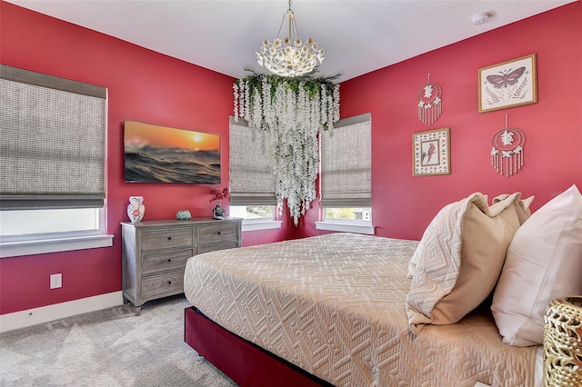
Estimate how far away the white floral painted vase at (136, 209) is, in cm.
309.4
